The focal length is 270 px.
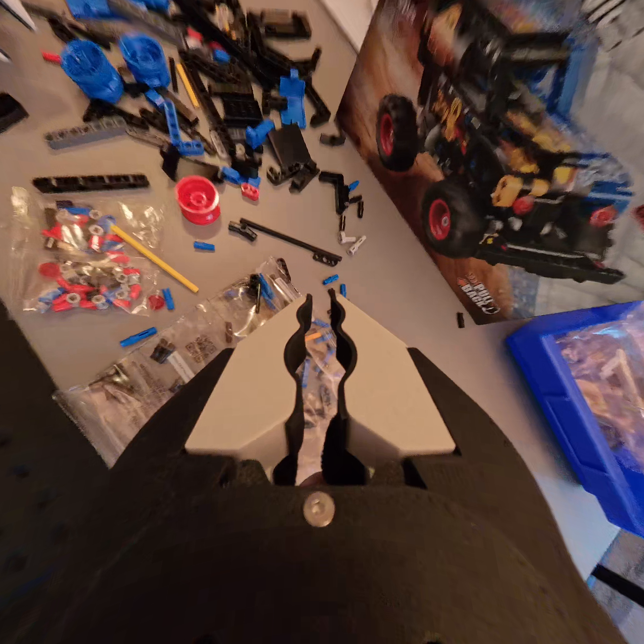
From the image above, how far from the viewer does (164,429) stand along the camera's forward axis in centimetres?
6.7

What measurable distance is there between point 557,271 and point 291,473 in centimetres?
24.6

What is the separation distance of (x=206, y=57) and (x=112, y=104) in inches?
3.70

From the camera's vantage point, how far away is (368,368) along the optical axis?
86 millimetres

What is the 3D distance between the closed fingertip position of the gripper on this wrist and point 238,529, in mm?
118

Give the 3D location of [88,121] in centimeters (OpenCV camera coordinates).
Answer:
(-18.0, -15.4, 20.8)

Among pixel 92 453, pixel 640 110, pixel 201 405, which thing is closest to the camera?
pixel 201 405

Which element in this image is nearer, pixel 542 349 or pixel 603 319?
pixel 603 319

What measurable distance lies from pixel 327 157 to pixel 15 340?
28.3 cm

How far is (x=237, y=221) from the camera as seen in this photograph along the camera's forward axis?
23.4 cm

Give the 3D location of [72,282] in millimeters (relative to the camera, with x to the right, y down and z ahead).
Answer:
(-174, -27, 188)

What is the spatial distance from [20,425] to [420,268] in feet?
1.07

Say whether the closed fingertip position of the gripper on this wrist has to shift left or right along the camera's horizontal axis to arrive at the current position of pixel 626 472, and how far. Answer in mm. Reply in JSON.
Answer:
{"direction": "right", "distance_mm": 314}

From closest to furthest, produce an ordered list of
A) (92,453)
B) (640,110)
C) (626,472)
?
(640,110) < (92,453) < (626,472)

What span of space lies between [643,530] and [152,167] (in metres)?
0.53

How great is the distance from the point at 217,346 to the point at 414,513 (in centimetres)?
19.1

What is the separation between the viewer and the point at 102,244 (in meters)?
0.20

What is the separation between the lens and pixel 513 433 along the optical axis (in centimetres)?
28.1

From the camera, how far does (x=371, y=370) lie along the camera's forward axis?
0.09 metres

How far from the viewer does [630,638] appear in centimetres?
118.8

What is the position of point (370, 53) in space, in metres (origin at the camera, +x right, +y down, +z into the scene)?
(0.038, -0.209, 0.211)

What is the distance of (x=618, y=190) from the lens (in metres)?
0.15

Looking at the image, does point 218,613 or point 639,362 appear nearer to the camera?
point 218,613

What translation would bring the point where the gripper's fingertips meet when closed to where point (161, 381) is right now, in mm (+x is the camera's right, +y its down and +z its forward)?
(-119, 59, 47)

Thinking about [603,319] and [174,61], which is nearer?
[603,319]

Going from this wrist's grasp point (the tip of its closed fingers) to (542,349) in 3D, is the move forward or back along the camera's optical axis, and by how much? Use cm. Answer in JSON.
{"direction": "forward", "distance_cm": 9.1}

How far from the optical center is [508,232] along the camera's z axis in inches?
8.04
